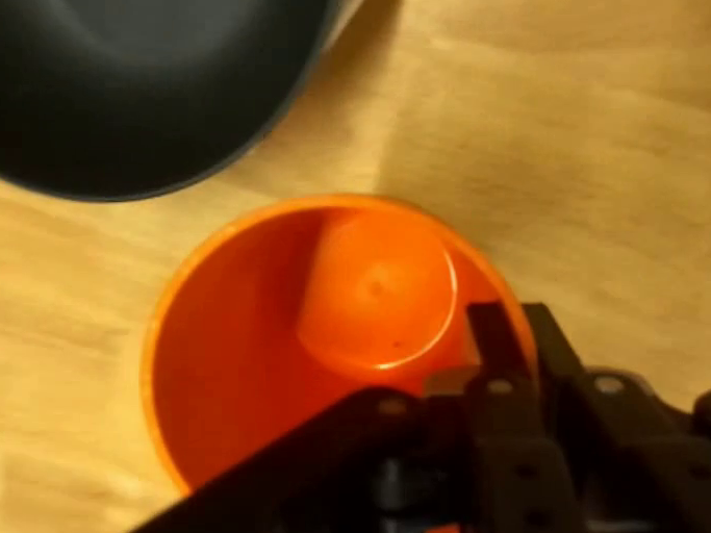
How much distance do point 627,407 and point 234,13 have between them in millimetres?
218

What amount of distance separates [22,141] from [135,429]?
14.8 centimetres

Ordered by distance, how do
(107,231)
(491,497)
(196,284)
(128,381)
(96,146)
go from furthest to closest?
(128,381) > (107,231) > (96,146) > (196,284) > (491,497)

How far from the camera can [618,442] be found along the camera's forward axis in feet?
0.357

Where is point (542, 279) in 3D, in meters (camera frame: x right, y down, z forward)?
(0.072, 0.005, 0.293)

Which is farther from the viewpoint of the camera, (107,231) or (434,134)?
(107,231)

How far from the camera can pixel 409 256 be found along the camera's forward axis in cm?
21.3

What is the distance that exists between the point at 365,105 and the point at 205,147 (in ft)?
0.218

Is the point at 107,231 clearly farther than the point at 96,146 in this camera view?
Yes

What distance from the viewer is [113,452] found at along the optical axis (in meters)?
0.358

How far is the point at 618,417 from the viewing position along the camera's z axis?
11.7cm

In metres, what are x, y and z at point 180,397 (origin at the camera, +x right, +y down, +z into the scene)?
(-0.039, 0.029, 0.170)

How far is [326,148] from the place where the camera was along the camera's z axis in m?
0.294

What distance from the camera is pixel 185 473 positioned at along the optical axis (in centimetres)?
16.5

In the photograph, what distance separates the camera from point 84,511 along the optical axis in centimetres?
37.3

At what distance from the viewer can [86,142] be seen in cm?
26.9

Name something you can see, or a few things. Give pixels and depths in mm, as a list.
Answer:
- orange cup (320, 346): 224 mm

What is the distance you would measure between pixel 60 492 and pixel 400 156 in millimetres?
235
